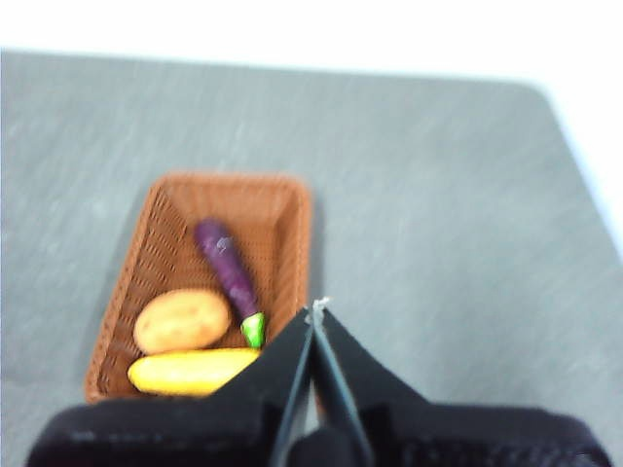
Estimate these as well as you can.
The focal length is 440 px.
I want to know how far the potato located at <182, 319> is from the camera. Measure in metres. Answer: 0.422 m
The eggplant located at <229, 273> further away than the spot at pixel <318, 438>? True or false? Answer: True
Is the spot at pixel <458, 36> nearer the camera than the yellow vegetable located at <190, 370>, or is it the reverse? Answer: The yellow vegetable located at <190, 370>
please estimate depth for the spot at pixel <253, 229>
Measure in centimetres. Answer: 56.9 cm
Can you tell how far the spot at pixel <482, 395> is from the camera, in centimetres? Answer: 46.1 cm
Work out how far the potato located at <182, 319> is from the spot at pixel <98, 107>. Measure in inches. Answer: 18.0 in
